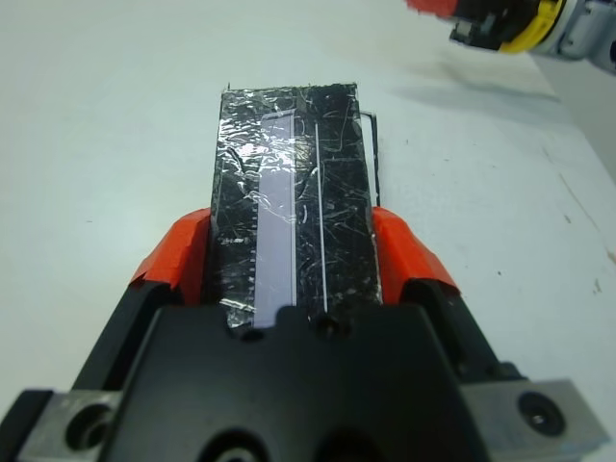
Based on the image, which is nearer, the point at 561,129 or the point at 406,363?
the point at 406,363

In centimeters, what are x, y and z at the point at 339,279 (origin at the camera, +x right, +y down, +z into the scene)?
(1.7, 1.3, 10.3)

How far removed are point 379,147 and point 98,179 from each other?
185mm

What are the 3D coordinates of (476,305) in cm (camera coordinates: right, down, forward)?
(9.4, 3.2, 14.6)

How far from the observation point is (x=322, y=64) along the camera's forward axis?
0.271 m

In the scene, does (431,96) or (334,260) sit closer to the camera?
(334,260)

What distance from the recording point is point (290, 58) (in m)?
0.273

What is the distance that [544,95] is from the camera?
0.895ft

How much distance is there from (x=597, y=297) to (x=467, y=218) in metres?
0.079

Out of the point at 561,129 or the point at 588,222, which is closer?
the point at 588,222

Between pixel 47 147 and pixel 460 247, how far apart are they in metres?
0.263

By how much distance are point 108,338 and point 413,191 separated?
0.181 metres

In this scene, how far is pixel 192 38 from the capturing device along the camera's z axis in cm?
27.9

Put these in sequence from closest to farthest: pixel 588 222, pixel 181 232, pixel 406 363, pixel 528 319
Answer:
pixel 406 363 < pixel 181 232 < pixel 528 319 < pixel 588 222

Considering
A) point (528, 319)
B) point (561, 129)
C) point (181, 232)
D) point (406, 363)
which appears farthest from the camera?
point (561, 129)

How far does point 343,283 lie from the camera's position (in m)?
0.102

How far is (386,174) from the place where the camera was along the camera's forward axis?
194 millimetres

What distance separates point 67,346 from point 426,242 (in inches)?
7.21

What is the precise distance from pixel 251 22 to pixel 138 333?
0.353m

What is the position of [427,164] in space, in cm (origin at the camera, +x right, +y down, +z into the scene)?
(9.6, -5.6, 20.3)

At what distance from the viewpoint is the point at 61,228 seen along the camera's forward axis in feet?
0.502

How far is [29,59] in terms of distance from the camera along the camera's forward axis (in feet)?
0.800

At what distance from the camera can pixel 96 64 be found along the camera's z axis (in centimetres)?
24.3
